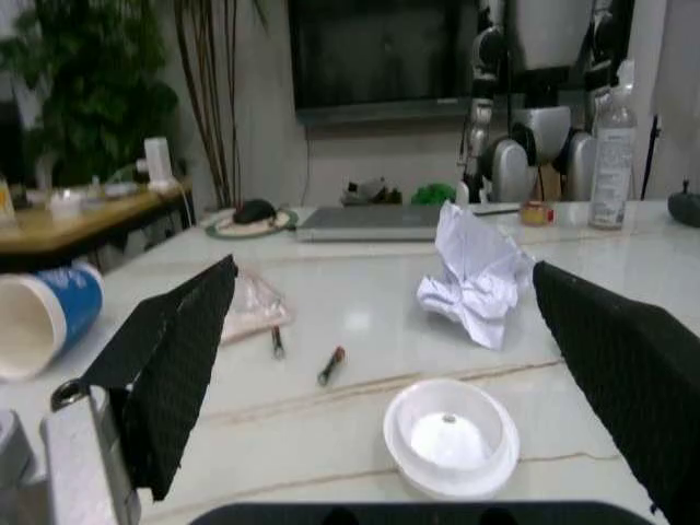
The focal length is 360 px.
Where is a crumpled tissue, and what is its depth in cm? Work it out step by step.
Location: (476, 275)
Edges: (451, 320), (493, 227)
Span in the image = sqrt((493 - 451)^2 + (320 - 227)^2) = 102 px
Real span: about 11.9 cm
Distance = focal length * real span / span in the image = 360 * 11.9 / 102 = 42.0 cm
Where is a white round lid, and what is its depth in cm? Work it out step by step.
Location: (451, 436)
Edges: (385, 439), (518, 439)
Span in the image = 518 - 385 = 133 px
Real span: about 9.5 cm
Distance = focal length * real span / span in the image = 360 * 9.5 / 133 = 25.7 cm
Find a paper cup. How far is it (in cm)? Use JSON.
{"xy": [45, 317], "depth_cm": 38.9}
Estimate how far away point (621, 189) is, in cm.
61.3
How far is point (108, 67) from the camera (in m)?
2.20
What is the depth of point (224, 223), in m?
0.82
